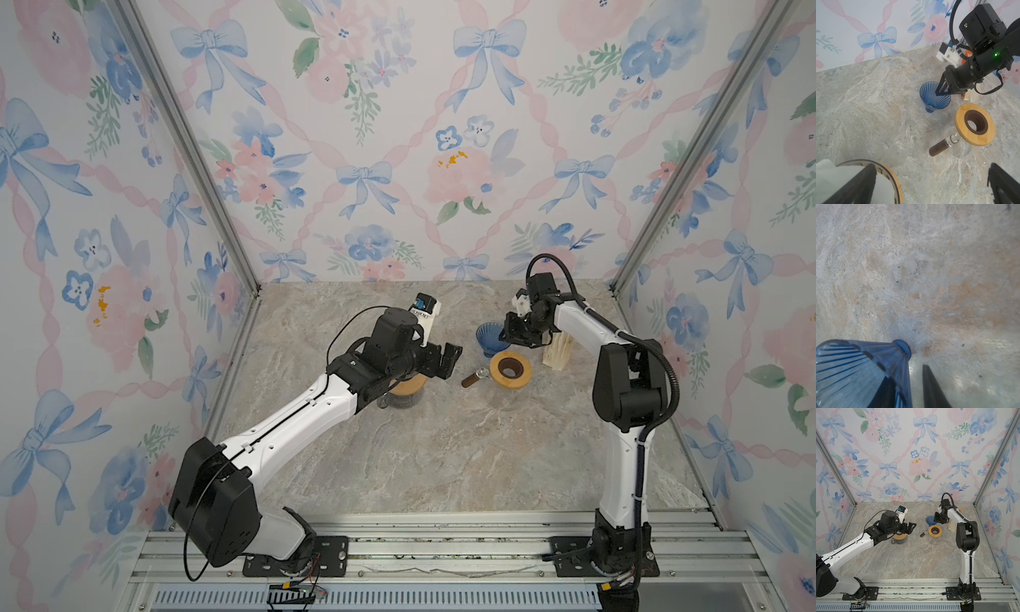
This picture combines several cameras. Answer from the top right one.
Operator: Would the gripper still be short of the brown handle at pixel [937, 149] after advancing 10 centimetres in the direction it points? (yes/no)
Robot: Yes.
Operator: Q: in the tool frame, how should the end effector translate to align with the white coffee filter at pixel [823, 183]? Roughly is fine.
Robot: Left 11 centimetres; down 3 centimetres.
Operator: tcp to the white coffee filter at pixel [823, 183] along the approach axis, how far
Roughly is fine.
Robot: 1 centimetre.
